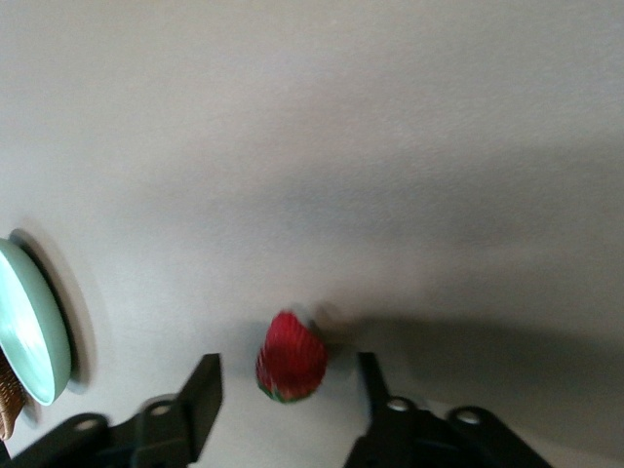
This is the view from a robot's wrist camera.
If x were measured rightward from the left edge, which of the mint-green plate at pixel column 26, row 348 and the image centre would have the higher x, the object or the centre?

The centre.

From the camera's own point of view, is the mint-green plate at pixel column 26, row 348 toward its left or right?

Left.

